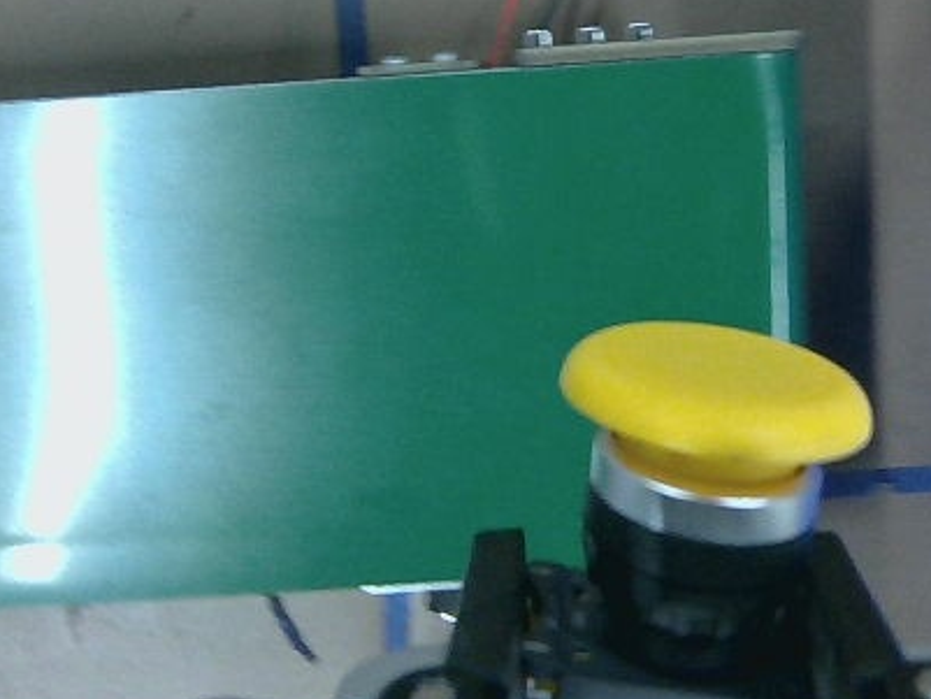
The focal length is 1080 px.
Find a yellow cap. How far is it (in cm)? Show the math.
Position in the image: (713, 407)
Edge pixels: (579, 408), (869, 408)
Span in pixels = 869 − 579 = 290 px
Actual span ≈ 4.0 cm
Distance from the camera = focal length × actual span / span in pixels = 1080 × 4.0 / 290 = 14.9 cm
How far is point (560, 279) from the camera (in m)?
0.312
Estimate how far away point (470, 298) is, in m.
0.313
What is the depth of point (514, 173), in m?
0.308
